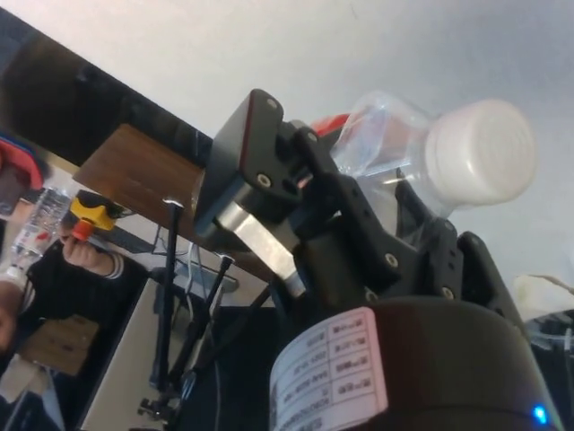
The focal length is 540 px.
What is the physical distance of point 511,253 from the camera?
0.665 m

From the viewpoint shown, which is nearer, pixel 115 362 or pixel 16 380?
pixel 115 362

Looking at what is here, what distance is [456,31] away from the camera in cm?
38.5

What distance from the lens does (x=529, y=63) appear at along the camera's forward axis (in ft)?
1.271

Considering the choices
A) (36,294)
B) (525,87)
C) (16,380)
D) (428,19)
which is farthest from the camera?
(16,380)

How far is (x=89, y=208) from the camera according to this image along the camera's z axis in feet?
4.080

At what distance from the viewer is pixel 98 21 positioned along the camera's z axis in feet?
1.721

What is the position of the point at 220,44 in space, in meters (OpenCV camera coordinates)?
(-0.061, -0.161, 0.489)

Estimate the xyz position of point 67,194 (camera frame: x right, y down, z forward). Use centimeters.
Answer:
(-53.6, -7.5, 133.0)

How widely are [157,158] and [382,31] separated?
1.798 feet

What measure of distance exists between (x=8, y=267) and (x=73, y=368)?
217.7cm

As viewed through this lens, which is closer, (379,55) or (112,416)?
(379,55)

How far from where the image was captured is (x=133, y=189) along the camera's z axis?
105.4 centimetres

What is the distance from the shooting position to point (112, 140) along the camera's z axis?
2.871 feet

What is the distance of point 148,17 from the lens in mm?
492

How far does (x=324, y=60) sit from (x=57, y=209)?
3.529 feet

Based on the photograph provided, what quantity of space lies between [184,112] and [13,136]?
2.082ft
